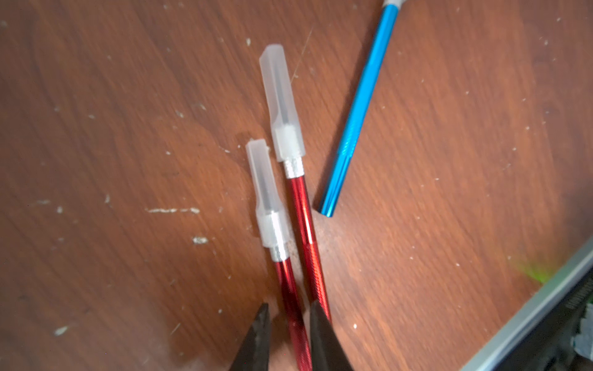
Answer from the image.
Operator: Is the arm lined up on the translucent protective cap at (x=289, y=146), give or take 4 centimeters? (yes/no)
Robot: No
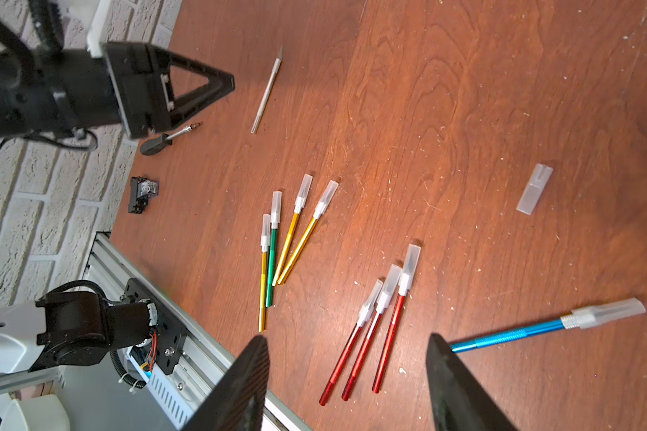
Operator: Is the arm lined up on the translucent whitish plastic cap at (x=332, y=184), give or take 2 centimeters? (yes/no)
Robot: No
